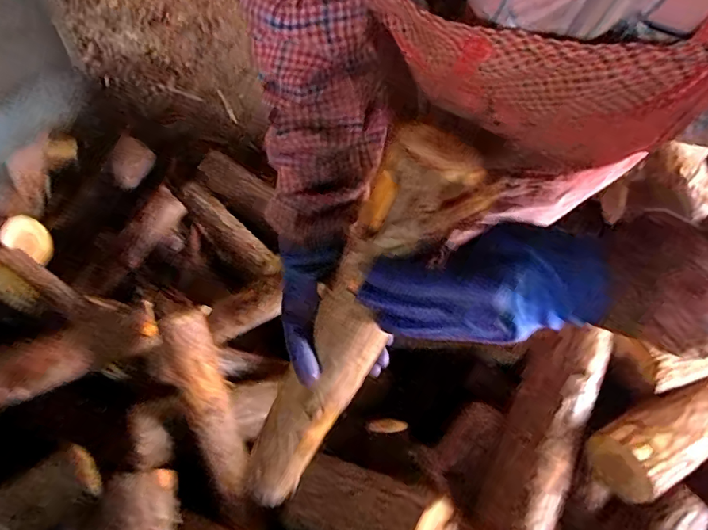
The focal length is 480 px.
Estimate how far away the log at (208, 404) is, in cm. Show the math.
Opposite edges: (179, 310), (231, 500)
Real size ~ 31.2 cm
Size in the image = sqrt((231 - 179)**2 + (500 - 310)**2) = 197 px
Distance = focal length * real size / size in the image = 480 * 31.2 / 197 = 76.0 cm
